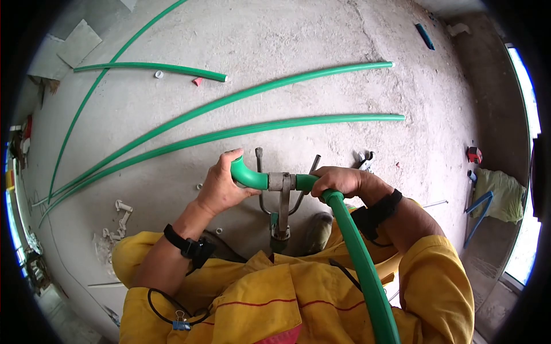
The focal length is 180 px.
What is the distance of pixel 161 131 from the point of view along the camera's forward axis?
0.52m

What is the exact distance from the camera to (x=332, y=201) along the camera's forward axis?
0.30m

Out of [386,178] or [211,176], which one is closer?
[211,176]

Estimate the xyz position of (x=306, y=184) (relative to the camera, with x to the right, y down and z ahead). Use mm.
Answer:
(63, 14, 359)

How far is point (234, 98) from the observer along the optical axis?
524 mm

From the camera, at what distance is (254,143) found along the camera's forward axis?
0.55m

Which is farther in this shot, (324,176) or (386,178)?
(386,178)

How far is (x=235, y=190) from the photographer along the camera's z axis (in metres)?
0.33

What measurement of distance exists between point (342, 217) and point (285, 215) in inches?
5.63

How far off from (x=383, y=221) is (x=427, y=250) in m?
0.11

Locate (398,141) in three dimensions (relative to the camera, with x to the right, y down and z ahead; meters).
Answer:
(0.500, -0.148, 0.582)

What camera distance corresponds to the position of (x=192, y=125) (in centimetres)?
52.2

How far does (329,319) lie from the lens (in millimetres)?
144

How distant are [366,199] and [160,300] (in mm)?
415

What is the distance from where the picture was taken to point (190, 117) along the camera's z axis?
0.52 m

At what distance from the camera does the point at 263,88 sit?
522 millimetres

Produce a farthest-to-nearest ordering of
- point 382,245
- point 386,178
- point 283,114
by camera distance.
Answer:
point 386,178 → point 283,114 → point 382,245

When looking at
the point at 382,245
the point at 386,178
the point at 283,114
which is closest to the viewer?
the point at 382,245

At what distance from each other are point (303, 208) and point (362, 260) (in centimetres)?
41.7

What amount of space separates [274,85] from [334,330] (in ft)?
2.01

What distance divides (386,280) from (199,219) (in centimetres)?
42.7

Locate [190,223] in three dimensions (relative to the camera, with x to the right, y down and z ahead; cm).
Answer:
(-15.4, 8.4, 28.7)

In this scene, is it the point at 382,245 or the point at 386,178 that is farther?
the point at 386,178
